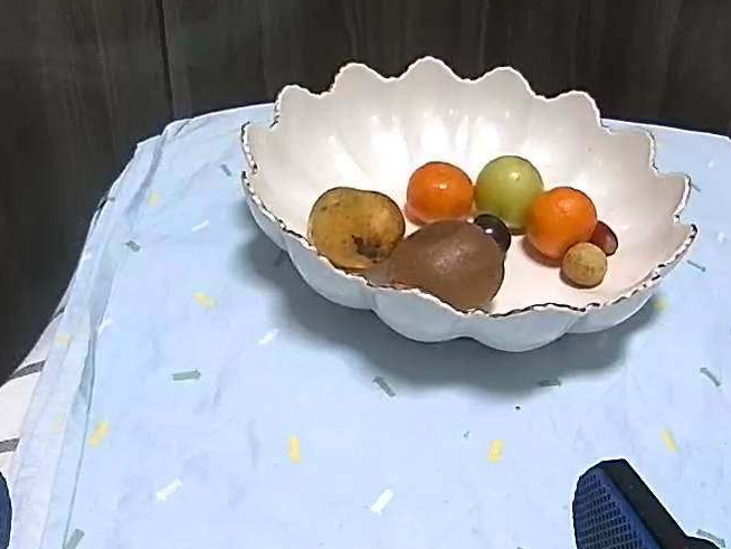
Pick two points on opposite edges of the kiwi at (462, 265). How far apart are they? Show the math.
True span ~ 5.9 cm
Edge pixels: (397, 246), (503, 277)
Span in the image = sqrt((503 - 397)**2 + (277 - 246)**2) = 110 px
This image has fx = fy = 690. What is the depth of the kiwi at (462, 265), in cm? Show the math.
Distance from the camera = focal length * true span / span in the image = 690 * 5.9 / 110 = 37.0 cm
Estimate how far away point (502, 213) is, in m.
0.43
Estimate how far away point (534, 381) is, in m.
0.35
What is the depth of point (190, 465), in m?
0.31
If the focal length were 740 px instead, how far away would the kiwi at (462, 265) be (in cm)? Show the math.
Distance from the camera = focal length * true span / span in the image = 740 * 5.9 / 110 = 39.7 cm
